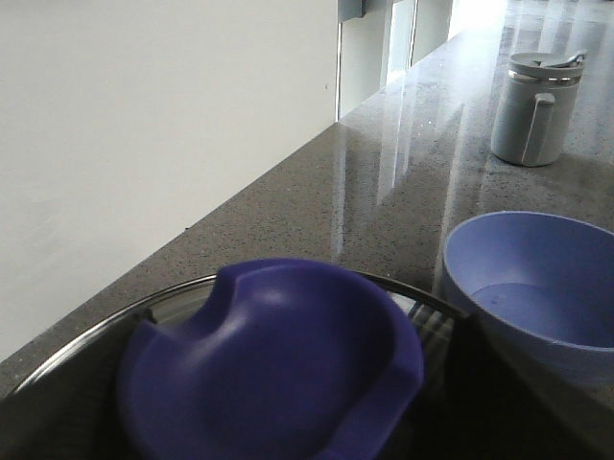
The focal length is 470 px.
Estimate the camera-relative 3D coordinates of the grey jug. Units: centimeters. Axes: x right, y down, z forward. (27.8, -15.2, 56.4)
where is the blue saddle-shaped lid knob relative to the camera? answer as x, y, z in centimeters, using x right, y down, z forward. (-0.3, 3.3, 10.1)
